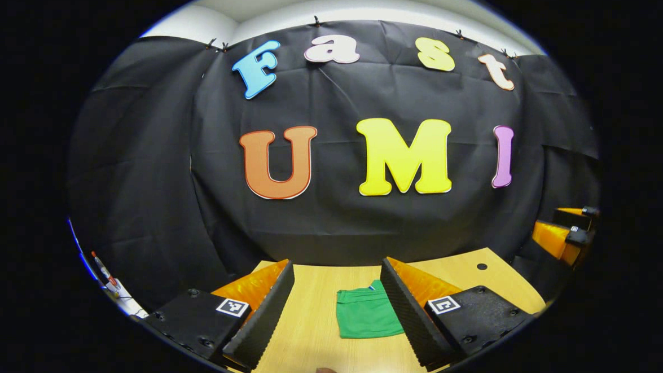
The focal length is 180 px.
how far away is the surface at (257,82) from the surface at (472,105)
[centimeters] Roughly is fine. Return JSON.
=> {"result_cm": 87}
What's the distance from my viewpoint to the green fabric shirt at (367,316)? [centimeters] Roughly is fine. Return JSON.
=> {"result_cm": 39}
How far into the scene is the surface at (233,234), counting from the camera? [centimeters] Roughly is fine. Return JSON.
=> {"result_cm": 67}
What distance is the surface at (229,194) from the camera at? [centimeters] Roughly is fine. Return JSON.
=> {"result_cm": 61}
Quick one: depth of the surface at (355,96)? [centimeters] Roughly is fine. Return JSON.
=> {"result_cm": 54}
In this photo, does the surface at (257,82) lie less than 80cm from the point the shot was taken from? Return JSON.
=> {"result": true}
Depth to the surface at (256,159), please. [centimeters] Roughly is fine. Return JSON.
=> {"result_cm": 61}
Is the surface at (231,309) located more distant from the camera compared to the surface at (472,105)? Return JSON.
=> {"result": false}
